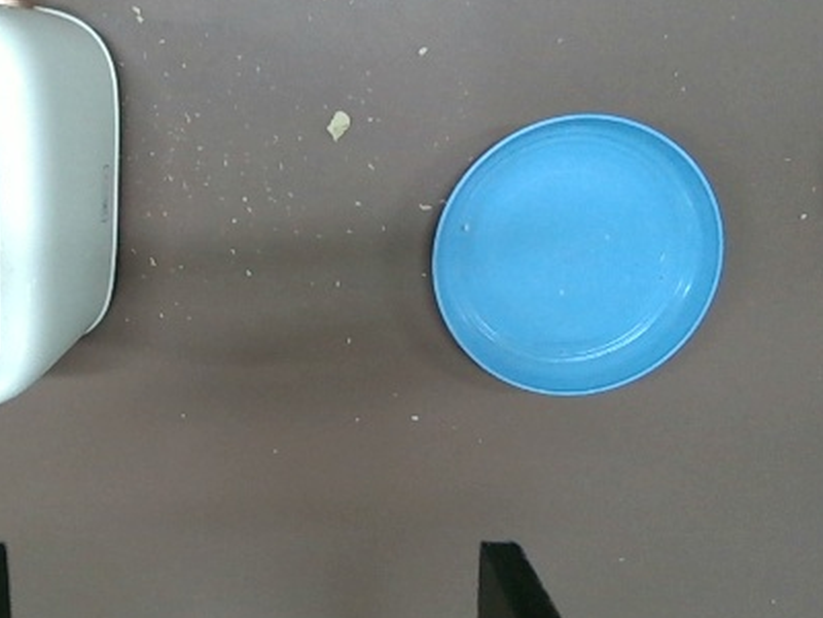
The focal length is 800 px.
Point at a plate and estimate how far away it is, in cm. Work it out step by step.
Pixel: (581, 237)
Opposite edges: (474, 359), (682, 151)
Size in pixels = sqrt((682 - 474)^2 + (359 - 151)^2) = 294 px
Physical size: about 19.9 cm
Distance from the camera = focal length * physical size / size in pixels = 800 * 19.9 / 294 = 54.1 cm
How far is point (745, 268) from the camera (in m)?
0.57
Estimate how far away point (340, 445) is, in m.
0.61
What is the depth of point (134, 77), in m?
0.55
